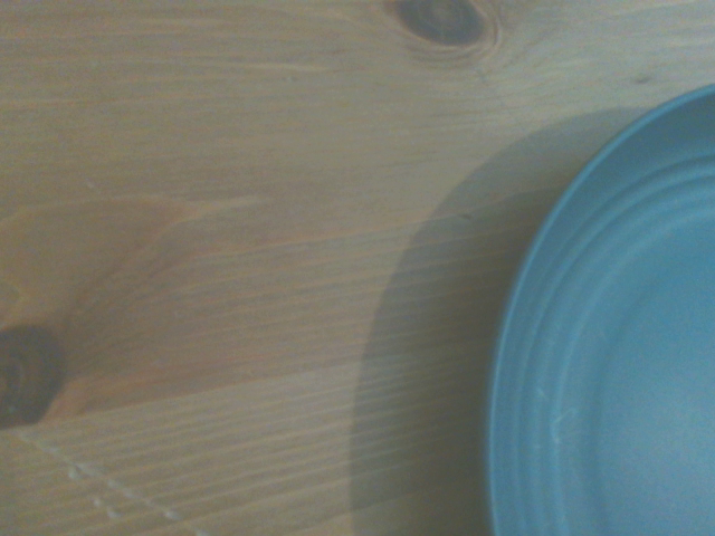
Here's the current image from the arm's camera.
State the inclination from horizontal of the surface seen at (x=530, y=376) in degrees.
approximately 17 degrees
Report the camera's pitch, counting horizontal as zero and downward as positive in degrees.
approximately 72 degrees
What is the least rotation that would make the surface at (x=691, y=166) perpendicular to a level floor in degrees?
approximately 57 degrees
